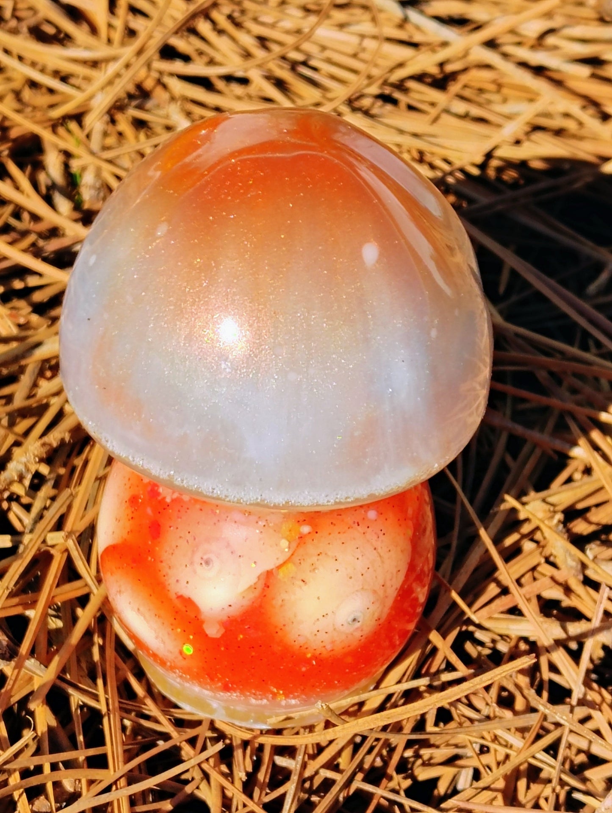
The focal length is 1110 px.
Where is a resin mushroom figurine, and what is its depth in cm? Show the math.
Position in the image: (275, 401)
Edge pixels: (260, 723), (284, 114)
Span in pixels = √((284 - 260)² + (723 - 114)²) = 609 px
Real span ≈ 6.6 cm
Distance from the camera = focal length · real span / span in pixels = 1110 · 6.6 / 609 = 12.0 cm
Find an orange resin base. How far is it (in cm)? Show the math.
Position in the image: (261, 594)
Edge pixels: (106, 582), (422, 602)
Span in pixels = √((422 - 106)² + (602 - 582)²) = 317 px
Real span ≈ 4.0 cm
Distance from the camera = focal length · real span / span in pixels = 1110 · 4.0 / 317 = 14.0 cm
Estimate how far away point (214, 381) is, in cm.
11.5
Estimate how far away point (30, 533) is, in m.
0.160
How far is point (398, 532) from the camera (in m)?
0.143
